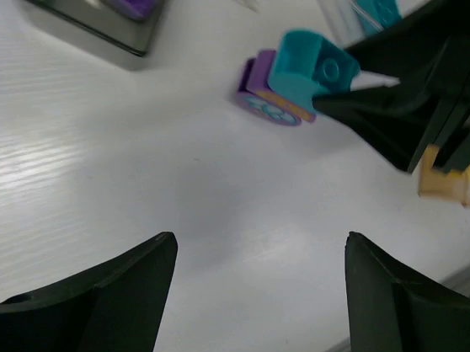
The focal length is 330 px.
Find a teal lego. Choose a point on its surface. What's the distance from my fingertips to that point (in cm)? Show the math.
Where the fingertips would meet: at (249, 242), depth ~ 14.9 cm
Teal lego: at (310, 67), depth ~ 20.5 cm
Forward = object depth - fingertip depth = 20.5 - 14.9 = 5.6 cm
Right of the fingertips ~ 3.6 cm
Down from the fingertips ~ -10.2 cm
Distance = sqrt(forward**2 + right**2 + down**2) = sqrt(5.6**2 + 3.6**2 + (-10.2)**2) = 12.2 cm
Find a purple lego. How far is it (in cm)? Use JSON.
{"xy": [256, 97], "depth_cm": 25.2}
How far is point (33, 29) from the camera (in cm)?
22.7
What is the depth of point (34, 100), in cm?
23.3
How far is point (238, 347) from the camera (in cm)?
34.0
